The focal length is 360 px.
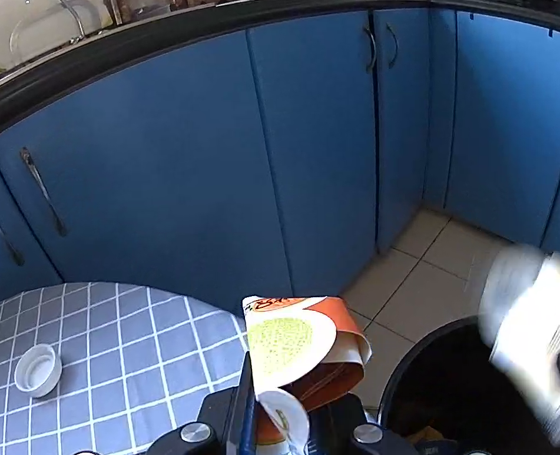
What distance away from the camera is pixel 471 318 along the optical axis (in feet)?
0.903

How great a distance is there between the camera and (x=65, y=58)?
0.319 meters

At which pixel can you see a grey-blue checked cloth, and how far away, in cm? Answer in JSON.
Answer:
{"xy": [106, 325], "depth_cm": 23.6}

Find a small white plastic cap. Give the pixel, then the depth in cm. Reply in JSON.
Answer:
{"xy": [39, 369], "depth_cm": 20.3}

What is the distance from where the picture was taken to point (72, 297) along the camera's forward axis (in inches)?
10.51

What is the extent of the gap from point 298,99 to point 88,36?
0.518m

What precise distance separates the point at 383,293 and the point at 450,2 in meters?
0.882

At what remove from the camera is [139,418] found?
17.6 centimetres

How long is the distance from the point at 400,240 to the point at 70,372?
111.5cm

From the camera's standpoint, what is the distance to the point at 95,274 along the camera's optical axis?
0.419 m

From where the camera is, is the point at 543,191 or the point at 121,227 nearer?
the point at 121,227

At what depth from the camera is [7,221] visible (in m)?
0.313

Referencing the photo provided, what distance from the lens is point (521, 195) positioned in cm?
96.1

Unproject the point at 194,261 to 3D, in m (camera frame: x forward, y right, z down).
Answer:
(0.547, -0.131, 0.051)

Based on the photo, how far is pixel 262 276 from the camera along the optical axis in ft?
2.265

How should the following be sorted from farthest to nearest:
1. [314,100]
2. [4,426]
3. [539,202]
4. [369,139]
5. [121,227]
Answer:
[539,202], [369,139], [314,100], [121,227], [4,426]

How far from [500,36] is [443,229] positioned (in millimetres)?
693

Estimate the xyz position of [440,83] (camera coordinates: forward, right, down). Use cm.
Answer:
(97.8, 48.2, -45.7)

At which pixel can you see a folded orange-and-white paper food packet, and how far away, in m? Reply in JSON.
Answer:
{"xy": [301, 343], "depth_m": 0.084}
